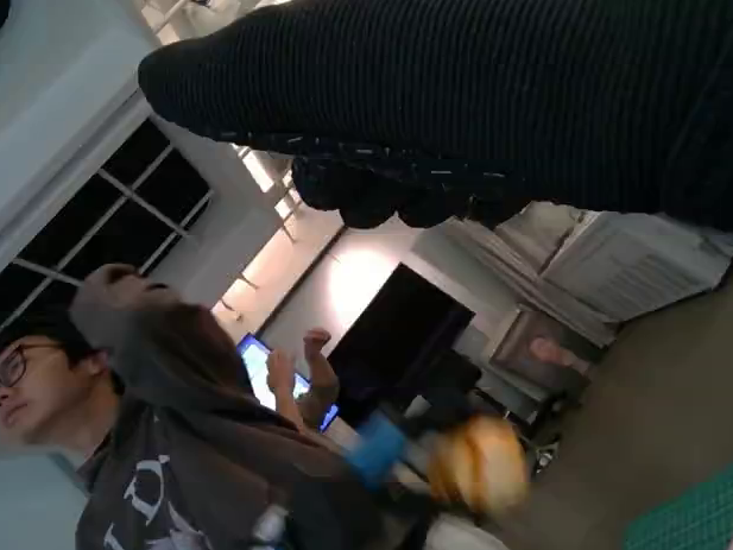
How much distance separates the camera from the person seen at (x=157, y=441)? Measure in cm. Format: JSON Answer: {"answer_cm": 54.9}
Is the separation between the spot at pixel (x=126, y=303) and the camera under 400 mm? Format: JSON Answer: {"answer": false}
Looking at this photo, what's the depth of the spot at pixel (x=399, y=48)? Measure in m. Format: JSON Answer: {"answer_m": 0.067}
